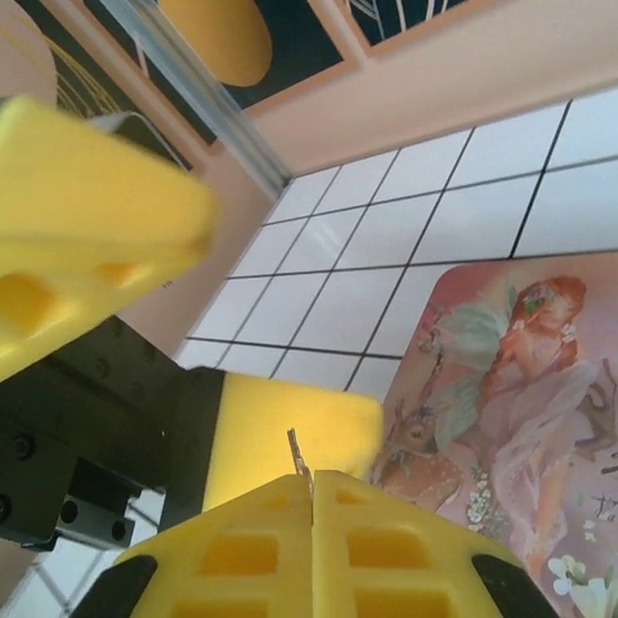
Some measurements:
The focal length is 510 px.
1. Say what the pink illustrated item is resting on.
the white tiled surface
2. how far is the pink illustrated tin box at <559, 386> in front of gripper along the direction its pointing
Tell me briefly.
The pink illustrated tin box at <559, 386> is 4.4 in ahead.
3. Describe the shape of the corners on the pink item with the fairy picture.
Its visible corner is rounded.
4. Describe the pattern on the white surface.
It has a grid of dark lines that divides it into tile-like squares.
